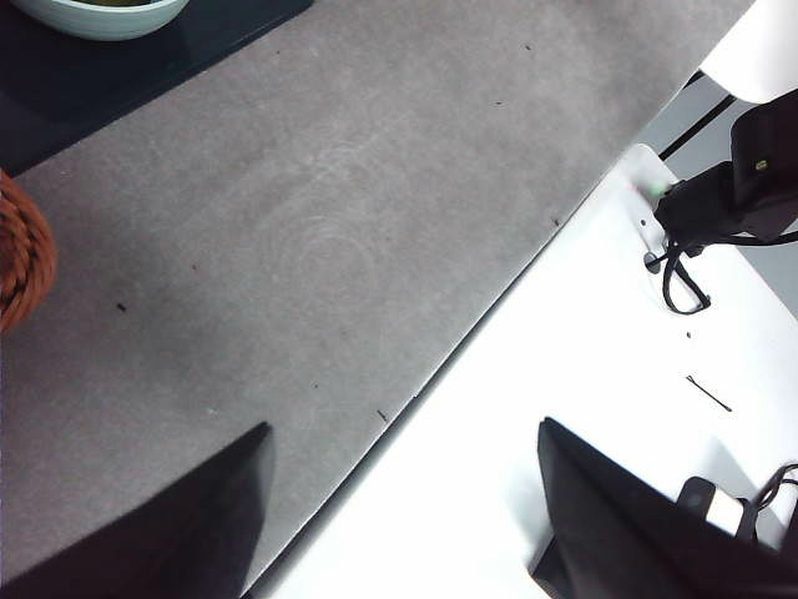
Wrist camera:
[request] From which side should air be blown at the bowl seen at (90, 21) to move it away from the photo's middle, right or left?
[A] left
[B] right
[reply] [B] right
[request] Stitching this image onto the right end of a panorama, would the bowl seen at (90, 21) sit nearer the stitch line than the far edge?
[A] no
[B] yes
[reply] [B] yes
